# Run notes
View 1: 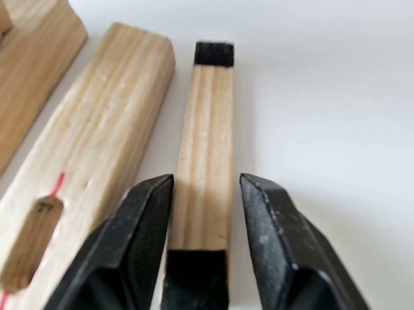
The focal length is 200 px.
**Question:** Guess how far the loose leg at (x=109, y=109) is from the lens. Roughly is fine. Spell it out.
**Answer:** eighty-eight millimetres

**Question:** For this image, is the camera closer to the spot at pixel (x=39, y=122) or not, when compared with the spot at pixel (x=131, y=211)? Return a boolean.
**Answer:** false

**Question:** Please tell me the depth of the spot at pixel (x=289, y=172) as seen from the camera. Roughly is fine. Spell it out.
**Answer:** one hundred two millimetres

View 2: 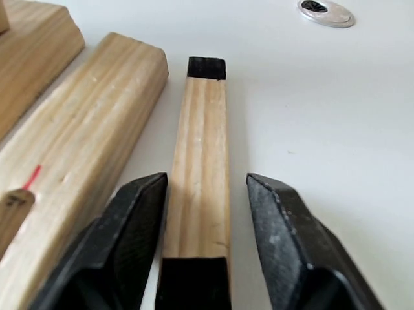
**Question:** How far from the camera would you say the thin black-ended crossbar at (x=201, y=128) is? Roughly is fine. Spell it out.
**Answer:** one hundred one millimetres

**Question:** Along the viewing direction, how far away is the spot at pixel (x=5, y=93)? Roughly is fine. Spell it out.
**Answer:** ninety-one millimetres

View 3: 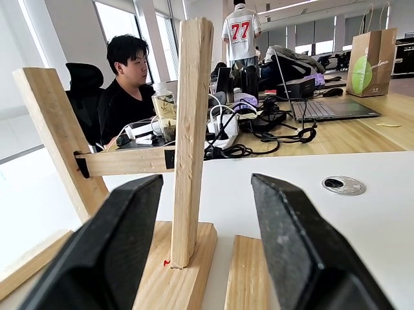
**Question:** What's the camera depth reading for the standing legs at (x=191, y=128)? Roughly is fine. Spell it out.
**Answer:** one hundred fifty-nine millimetres

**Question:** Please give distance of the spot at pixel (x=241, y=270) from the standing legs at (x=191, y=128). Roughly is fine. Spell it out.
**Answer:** one hundred forty-two millimetres

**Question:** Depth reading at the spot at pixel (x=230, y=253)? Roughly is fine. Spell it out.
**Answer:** two hundred thirty-five millimetres

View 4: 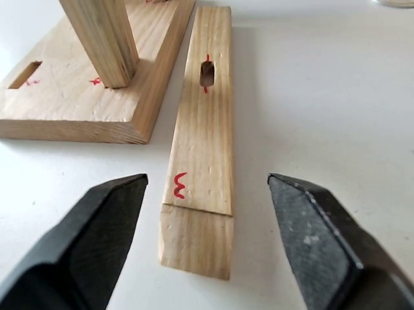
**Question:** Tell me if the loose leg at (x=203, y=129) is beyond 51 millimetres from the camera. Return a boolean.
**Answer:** true

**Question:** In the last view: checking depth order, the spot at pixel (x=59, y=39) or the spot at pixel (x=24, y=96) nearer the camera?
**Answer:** the spot at pixel (x=24, y=96)

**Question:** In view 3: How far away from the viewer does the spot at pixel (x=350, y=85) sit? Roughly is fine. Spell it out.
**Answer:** one thousand nine millimetres

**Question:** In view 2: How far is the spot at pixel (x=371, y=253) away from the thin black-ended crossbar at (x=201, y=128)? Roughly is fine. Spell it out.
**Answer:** ninety-five millimetres

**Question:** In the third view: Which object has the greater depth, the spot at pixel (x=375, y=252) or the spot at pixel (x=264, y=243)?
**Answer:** the spot at pixel (x=375, y=252)

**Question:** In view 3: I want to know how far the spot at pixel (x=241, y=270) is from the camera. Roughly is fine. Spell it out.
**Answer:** one hundred eighty-nine millimetres

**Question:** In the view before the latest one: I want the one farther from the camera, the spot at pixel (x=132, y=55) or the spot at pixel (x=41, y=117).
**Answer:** the spot at pixel (x=132, y=55)

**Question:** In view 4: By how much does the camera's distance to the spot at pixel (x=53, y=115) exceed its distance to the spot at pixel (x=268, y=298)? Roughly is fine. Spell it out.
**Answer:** forty-one millimetres

